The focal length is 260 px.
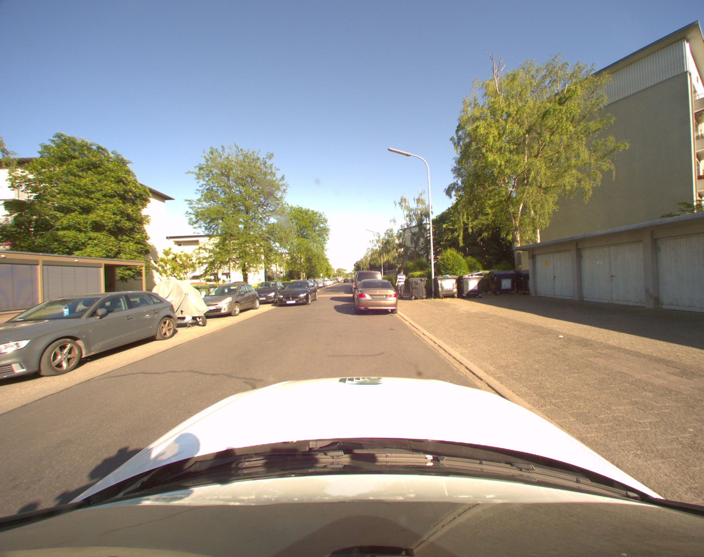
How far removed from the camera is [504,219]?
2107 cm

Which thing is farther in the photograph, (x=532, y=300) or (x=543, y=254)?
(x=543, y=254)

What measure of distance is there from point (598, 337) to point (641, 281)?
20.3ft

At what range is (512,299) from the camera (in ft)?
44.1

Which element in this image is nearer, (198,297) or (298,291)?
(198,297)

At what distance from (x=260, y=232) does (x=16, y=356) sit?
1136 inches

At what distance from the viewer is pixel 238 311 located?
12309 mm

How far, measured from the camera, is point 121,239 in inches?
886

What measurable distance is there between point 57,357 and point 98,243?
22.2 meters

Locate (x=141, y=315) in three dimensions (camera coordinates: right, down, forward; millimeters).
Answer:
(-5390, 951, 6602)

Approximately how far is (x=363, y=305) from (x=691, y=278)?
1006cm

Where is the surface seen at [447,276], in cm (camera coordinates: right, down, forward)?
(519, -1, 1506)

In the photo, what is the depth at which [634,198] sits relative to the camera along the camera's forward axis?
1931 centimetres

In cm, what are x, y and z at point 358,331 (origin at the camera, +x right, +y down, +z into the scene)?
(5, 152, 745)

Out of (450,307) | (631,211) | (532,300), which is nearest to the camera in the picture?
(450,307)

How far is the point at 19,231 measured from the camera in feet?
64.9

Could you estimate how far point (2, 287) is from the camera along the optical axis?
11.4 meters

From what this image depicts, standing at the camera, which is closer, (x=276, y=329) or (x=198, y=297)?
(x=276, y=329)

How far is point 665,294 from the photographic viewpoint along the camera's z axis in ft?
27.8

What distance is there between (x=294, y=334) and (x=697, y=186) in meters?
27.2

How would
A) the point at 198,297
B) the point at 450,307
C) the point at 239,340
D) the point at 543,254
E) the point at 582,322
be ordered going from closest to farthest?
the point at 239,340 < the point at 582,322 < the point at 198,297 < the point at 450,307 < the point at 543,254

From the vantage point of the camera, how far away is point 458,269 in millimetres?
15640

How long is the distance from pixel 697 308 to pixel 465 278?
26.5ft
